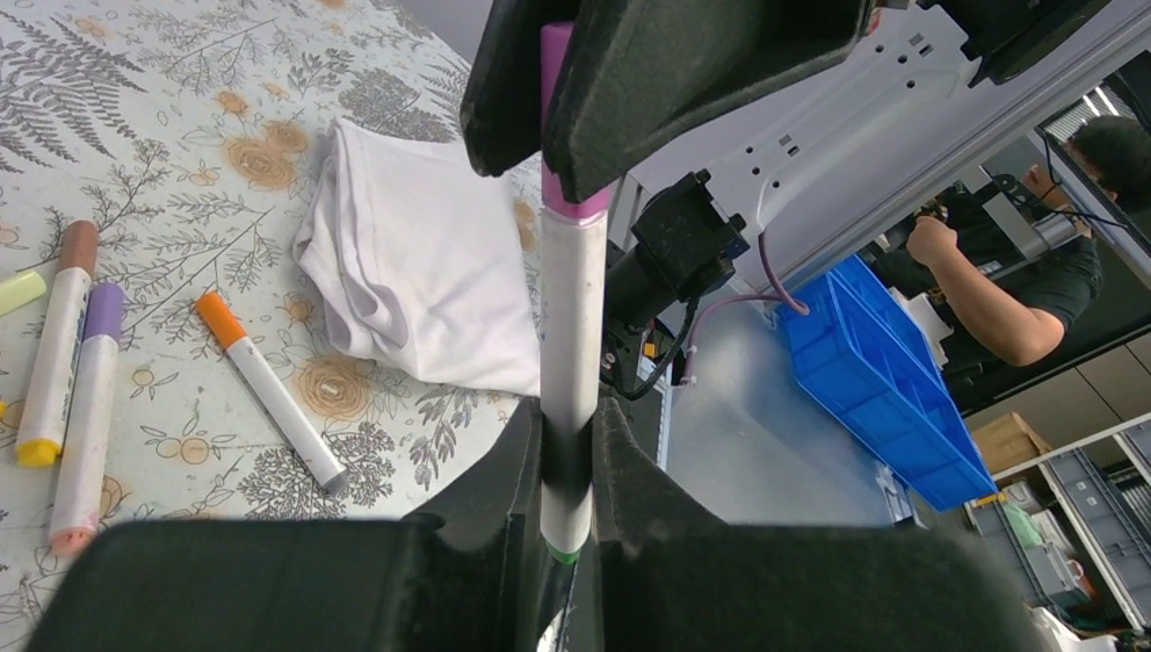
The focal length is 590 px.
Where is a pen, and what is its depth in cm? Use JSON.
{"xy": [289, 417], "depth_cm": 29.0}
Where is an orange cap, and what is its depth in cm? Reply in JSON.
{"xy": [213, 311], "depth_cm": 29.7}
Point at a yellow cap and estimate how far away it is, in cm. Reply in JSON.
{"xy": [37, 454], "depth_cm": 21.7}
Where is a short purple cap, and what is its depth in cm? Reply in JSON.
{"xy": [106, 299], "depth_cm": 26.5}
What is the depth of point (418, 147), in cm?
45.9
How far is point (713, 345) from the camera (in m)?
0.671
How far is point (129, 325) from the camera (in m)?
0.275
